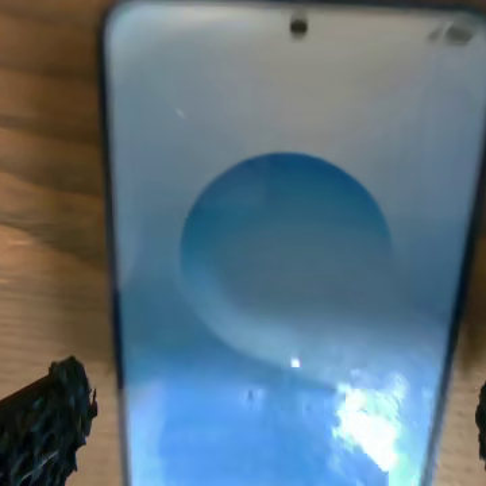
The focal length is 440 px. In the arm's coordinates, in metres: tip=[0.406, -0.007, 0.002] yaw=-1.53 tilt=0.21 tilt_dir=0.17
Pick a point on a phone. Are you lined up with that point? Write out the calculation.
Phone: at (300, 114)
Spot straight below the gripper: (281, 370)
Error right in the picture: about 0.002 m
Error up in the picture: about 0.059 m
Picture right, in the arm's axes = (cos(yaw), sin(yaw)) = (cos(-1.53), sin(-1.53)) = (0.041, -0.999)
Picture up, in the arm's axes = (-sin(yaw), cos(yaw)) = (0.999, 0.041)
Move = error right * picture right + error up * picture up = 0.002 * (0.041, -0.999) + 0.059 * (0.999, 0.041) = (0.059, 0.000) m
New position = tip + move = (0.406, -0.007) + (0.059, 0.000) = (0.465, -0.007) m
Distance to move = sqrt(0.059^2 + 0.000^2) = 0.059 m
Lined up (within 0.02 m)? 0.059 >= 0.02, so no
